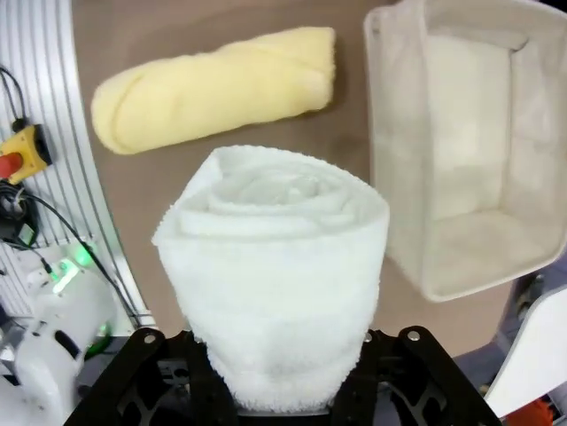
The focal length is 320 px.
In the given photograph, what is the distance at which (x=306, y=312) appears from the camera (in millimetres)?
84

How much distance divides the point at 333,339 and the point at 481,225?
373 mm

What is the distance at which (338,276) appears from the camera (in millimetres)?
84

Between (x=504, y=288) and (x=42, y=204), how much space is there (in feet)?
2.782

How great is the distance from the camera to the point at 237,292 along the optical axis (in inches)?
3.23

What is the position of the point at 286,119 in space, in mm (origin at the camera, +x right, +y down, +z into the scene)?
(2, -105, 325)

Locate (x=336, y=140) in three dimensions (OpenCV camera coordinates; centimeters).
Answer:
(5.6, -8.5, 33.8)

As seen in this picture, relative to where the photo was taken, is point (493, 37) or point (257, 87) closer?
point (257, 87)

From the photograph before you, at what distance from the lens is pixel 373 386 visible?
8.7 centimetres

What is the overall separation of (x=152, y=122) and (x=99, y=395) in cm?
22.8

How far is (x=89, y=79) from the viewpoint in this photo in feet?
0.936

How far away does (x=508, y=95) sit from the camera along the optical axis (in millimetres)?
319

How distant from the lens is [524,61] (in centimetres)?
27.6

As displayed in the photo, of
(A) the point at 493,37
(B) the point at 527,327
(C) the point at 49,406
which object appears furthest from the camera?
(B) the point at 527,327

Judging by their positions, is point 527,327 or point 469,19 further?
point 527,327

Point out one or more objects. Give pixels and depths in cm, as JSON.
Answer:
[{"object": "white towel", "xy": [275, 267], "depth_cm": 7.9}, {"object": "yellow towel", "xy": [213, 89], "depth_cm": 24.0}, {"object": "basket", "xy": [399, 186], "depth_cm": 29.1}]

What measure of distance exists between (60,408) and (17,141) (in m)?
0.429

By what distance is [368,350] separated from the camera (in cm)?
10.5
